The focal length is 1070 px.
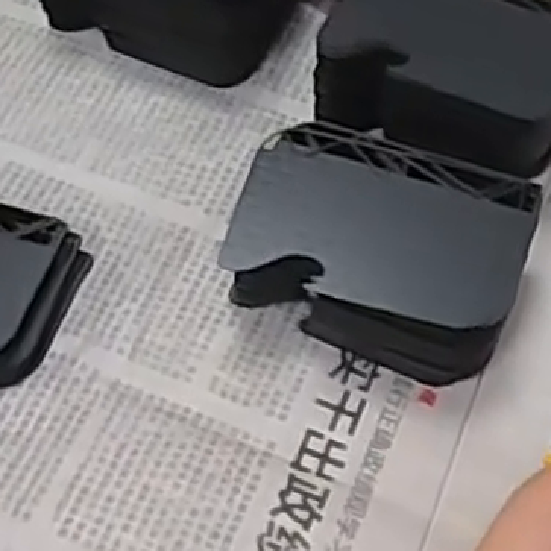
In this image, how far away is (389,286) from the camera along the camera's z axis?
0.319m

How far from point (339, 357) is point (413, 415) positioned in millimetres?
31

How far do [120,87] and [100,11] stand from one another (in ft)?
0.099

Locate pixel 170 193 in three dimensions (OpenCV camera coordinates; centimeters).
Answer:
(-3.7, -3.0, 38.4)

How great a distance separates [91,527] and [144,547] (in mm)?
17

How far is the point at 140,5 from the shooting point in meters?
0.376

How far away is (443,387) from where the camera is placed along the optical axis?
1.154 ft

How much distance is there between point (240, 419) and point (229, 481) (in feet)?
0.065

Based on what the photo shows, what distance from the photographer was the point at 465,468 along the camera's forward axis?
1.116 ft

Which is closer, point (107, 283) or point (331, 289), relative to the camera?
point (331, 289)

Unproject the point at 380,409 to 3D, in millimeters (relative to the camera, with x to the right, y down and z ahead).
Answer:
(34, 42, 348)

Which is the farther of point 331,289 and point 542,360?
point 542,360

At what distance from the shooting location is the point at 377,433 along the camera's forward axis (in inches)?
13.59

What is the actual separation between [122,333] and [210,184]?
6.3 centimetres

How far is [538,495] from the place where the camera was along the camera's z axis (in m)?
0.276

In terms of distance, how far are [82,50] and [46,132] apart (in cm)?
3.9

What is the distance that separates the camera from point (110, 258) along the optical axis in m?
0.375

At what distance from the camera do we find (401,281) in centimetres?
31.9

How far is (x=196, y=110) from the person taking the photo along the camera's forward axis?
1.304ft

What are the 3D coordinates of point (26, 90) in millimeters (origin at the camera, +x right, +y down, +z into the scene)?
(-94, -70, 402)
